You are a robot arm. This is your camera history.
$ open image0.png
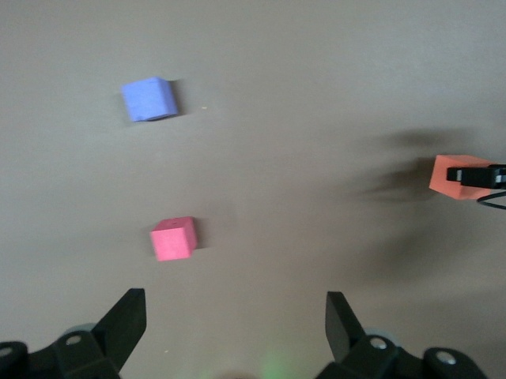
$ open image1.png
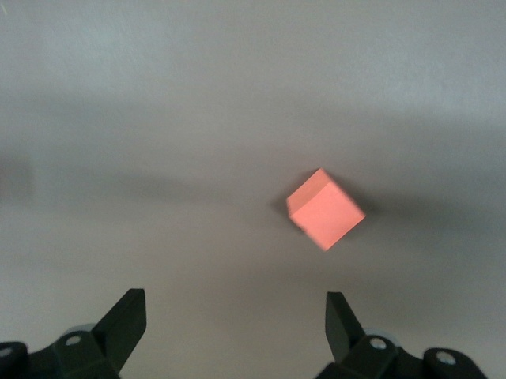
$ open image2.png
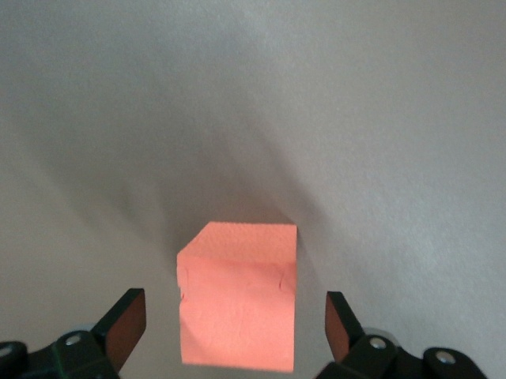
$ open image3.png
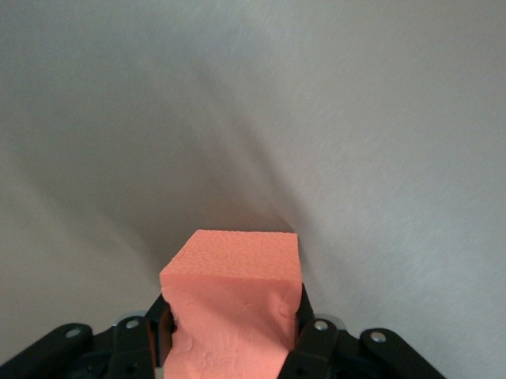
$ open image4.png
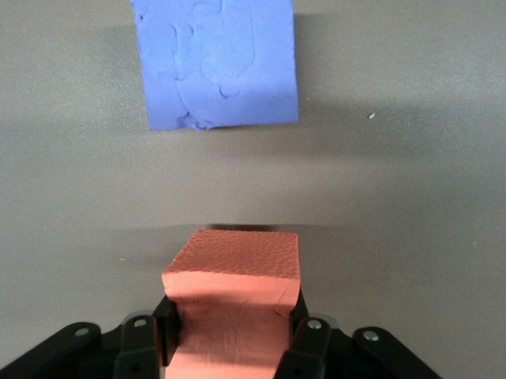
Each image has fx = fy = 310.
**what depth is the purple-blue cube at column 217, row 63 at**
11.8 cm

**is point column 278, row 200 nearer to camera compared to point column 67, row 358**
Nope

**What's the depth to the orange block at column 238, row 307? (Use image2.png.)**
14.8 cm

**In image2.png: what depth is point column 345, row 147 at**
18.5 cm

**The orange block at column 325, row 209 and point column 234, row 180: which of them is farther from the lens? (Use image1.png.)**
Point column 234, row 180

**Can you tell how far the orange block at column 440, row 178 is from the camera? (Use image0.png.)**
49.9 cm

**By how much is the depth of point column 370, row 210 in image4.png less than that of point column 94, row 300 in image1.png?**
27.3 cm

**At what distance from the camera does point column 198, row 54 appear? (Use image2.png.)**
18.8 cm

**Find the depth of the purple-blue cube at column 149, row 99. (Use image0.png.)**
48.5 cm

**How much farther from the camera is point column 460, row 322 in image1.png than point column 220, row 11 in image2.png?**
26.1 cm

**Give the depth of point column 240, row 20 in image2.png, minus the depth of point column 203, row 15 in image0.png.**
-32.3 cm

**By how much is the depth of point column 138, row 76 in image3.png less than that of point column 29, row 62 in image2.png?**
3.3 cm

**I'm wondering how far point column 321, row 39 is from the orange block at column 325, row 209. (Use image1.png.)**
19.0 cm

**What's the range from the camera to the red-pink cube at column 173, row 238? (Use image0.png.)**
54.4 cm

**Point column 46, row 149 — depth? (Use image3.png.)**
18.1 cm

